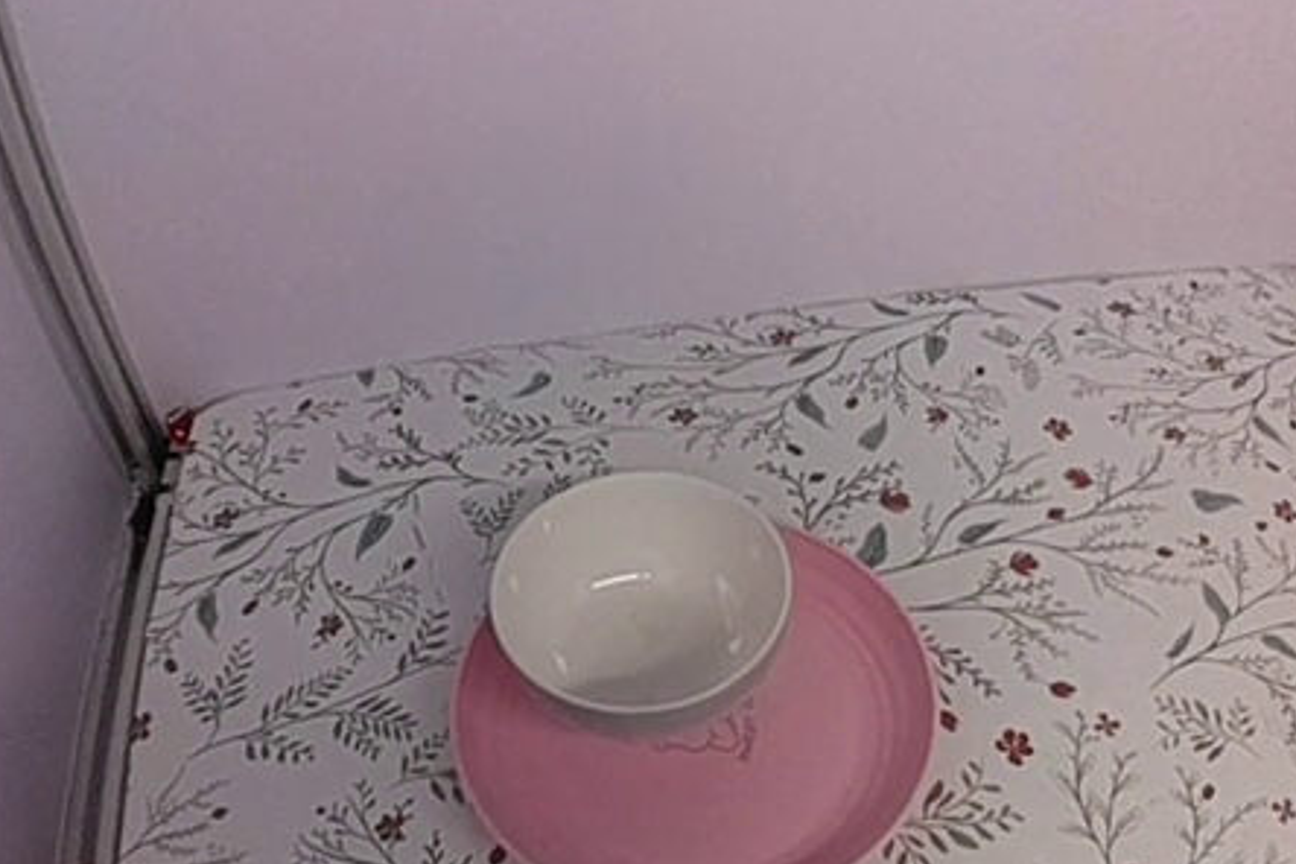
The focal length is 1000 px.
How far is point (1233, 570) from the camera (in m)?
0.477
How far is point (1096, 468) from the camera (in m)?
0.528
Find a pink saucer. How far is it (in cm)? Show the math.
Pixel: (737, 812)
Edges: (479, 808), (930, 674)
Size in the image = √((930 - 479)² + (808 - 674)²) = 470 px
Actual size ≈ 19.0 cm
Distance from the camera = focal length · actual size / size in the image = 1000 · 19.0 / 470 = 40.4 cm
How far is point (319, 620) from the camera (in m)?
0.446
